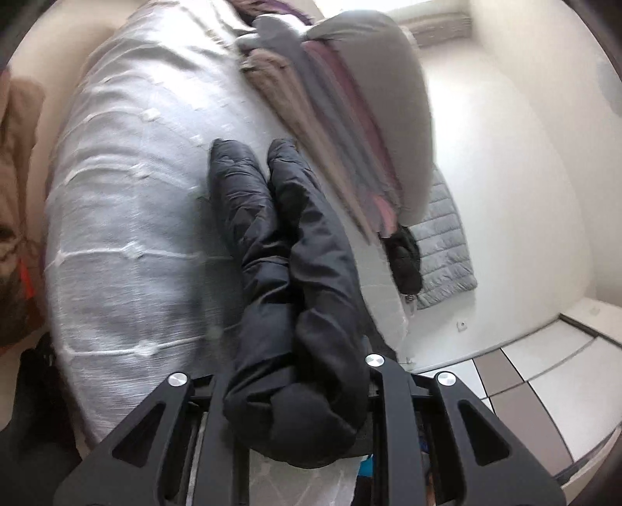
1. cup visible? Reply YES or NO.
NO
2. Depth of the surface at 496,338 from the viewer in mm? Digits only.
1675
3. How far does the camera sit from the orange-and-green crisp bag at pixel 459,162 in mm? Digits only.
not found
4. the depth at the surface at 243,390 in mm? Digits only.
65
